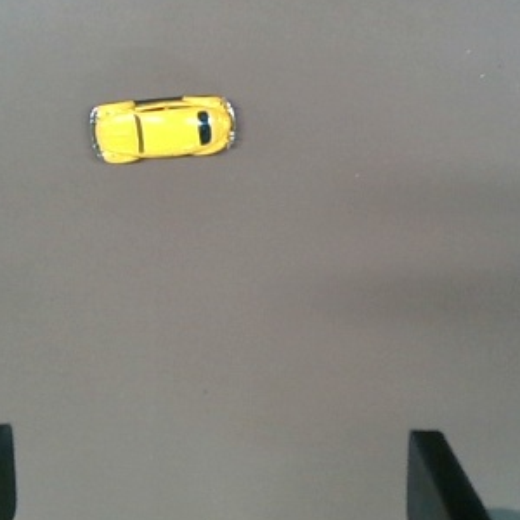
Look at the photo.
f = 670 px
[INFO] width of the yellow car (cm): 5
[INFO] est. length of the yellow car (cm): 11
